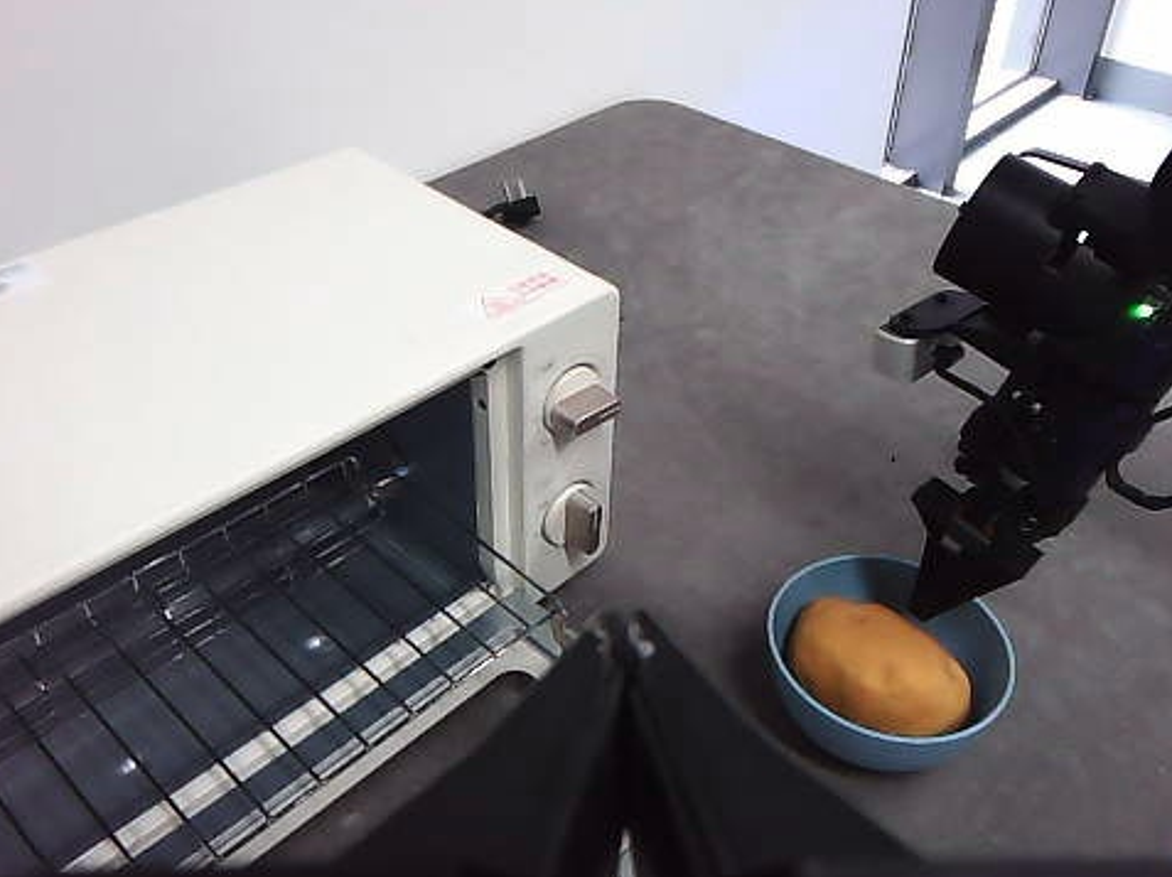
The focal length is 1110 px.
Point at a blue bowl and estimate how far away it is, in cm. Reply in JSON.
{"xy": [966, 630], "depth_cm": 58.1}
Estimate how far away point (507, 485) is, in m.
0.53
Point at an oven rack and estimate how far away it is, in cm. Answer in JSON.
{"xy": [170, 718], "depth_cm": 52.6}
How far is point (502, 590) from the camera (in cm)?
58.1
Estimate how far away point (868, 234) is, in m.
1.02
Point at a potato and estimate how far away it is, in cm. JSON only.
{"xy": [868, 662], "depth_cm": 55.4}
